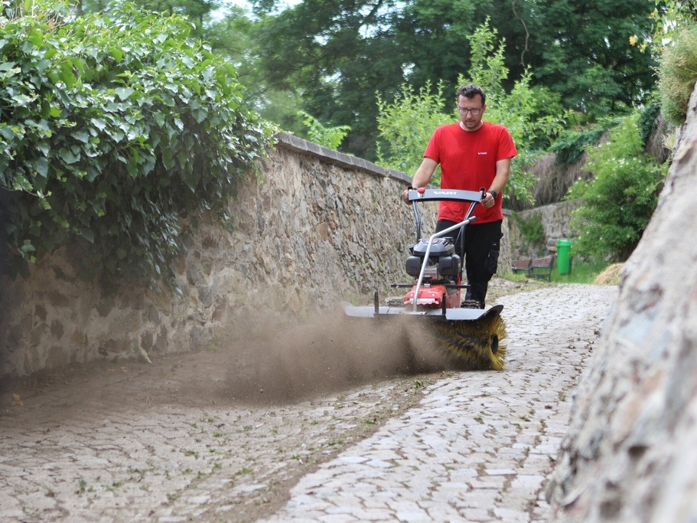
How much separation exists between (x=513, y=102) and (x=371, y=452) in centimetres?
1696

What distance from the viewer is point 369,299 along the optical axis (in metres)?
10.3

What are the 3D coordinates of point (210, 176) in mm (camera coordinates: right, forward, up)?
(-1076, 6347, 660)

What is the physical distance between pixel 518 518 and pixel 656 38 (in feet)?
33.6

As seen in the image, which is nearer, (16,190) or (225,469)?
(225,469)

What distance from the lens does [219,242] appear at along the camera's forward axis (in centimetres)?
696

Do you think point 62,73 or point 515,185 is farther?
point 515,185

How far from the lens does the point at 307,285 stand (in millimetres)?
8432

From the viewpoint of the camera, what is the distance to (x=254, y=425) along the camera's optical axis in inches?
174

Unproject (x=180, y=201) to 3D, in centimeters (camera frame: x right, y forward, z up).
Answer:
(-129, 631, 47)

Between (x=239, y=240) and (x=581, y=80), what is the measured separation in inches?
881

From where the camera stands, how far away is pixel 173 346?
6337 mm

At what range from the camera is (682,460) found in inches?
40.2

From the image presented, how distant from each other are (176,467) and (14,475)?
675 millimetres

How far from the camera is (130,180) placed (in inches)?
212

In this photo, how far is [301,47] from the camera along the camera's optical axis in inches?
1180

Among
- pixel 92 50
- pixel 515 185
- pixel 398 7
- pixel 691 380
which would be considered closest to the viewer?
pixel 691 380

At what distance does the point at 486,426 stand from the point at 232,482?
4.12ft

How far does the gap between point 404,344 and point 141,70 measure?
2525 millimetres

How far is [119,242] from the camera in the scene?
5.55 m

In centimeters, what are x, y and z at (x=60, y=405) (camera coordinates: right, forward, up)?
(-166, 472, -83)

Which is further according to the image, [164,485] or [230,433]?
[230,433]

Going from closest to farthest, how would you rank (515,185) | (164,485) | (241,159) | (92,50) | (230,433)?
(164,485)
(230,433)
(92,50)
(241,159)
(515,185)
